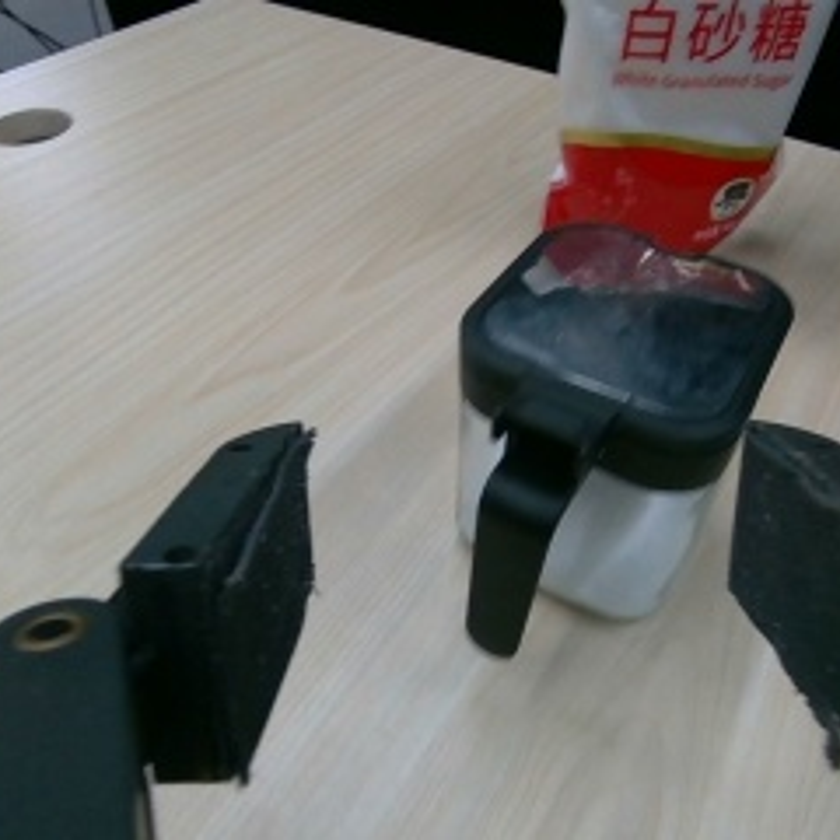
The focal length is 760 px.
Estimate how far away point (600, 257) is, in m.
0.212
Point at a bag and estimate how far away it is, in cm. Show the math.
Location: (687, 89)
Edges: (565, 108), (784, 130)
Size in the image = √((784 − 565)² + (130 − 108)²) = 220 px
Actual size ≈ 9.5 cm
Depth = focal length × actual size / size in the image = 760 × 9.5 / 220 = 32.8 cm
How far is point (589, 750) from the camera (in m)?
0.207
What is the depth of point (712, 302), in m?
0.201
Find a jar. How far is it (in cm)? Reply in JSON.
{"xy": [624, 421], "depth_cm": 17.6}
